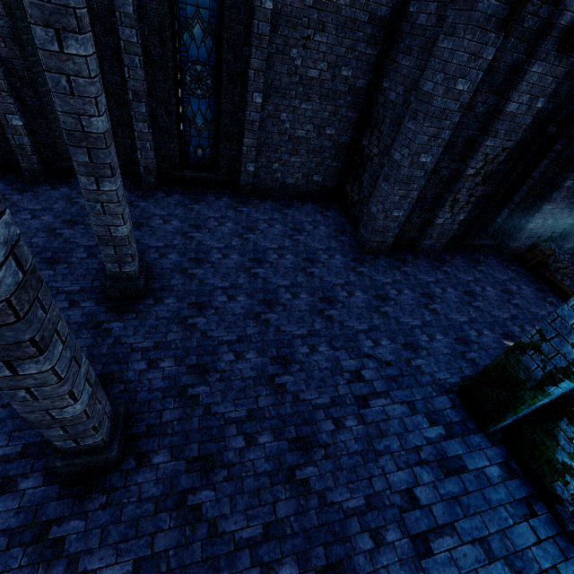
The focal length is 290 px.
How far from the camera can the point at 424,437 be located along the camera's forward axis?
198 inches

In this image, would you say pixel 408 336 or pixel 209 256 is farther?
pixel 209 256

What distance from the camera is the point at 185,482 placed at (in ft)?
12.8

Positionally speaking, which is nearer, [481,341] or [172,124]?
[481,341]

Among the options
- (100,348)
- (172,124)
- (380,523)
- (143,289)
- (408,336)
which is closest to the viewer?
(380,523)

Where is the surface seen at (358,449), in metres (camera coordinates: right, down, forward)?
(1.15, 2.62, 4.62)

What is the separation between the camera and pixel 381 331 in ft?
21.6

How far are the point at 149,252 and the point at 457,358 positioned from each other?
7.61 metres

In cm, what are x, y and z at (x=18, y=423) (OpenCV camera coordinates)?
(-374, 191, 400)

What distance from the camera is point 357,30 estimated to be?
24.7 feet

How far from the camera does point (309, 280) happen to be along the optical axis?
7.39m

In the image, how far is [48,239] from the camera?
21.8 ft

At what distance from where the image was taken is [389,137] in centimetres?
792

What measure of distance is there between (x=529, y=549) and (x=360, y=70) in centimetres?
1083

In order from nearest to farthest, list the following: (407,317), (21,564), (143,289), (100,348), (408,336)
(21,564) → (100,348) → (143,289) → (408,336) → (407,317)

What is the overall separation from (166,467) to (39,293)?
307 cm

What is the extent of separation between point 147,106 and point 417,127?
6.84 meters

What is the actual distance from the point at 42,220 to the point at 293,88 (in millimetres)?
7454

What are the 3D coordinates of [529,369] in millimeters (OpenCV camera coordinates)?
(3761, 1272, 4449)

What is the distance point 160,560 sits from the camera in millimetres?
3322

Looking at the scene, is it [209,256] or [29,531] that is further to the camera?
[209,256]

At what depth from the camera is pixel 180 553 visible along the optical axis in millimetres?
3393

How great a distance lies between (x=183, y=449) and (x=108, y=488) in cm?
95
